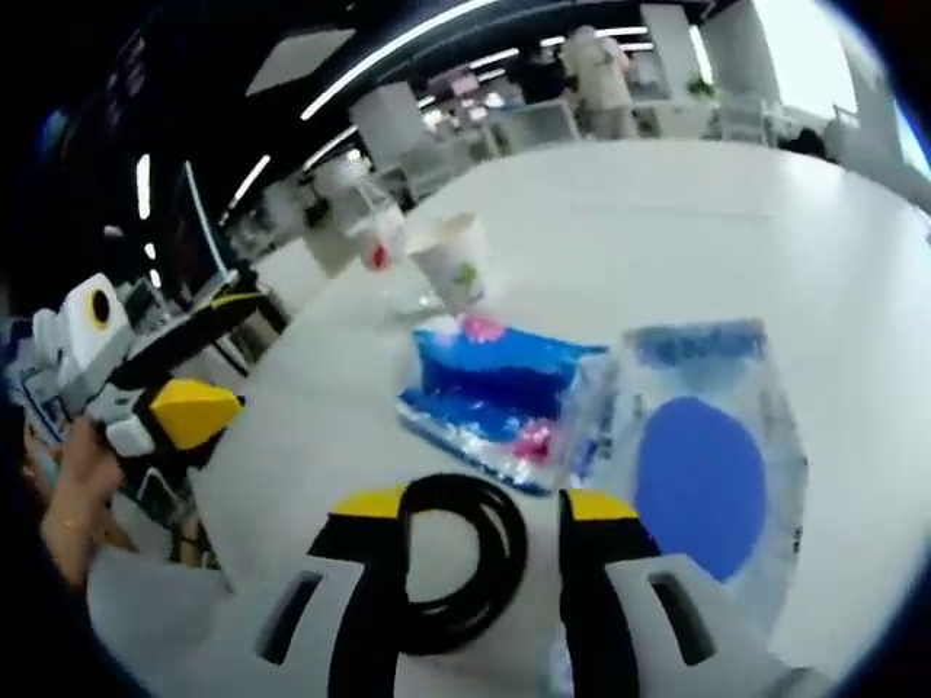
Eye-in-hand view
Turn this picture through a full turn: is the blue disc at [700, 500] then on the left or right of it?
right

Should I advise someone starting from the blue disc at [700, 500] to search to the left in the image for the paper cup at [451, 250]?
yes

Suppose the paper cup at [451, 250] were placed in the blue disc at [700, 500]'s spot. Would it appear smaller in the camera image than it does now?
no

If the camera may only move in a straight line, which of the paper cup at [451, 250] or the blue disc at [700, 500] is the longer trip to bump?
the paper cup

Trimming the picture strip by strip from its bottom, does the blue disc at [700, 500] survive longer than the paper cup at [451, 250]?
no

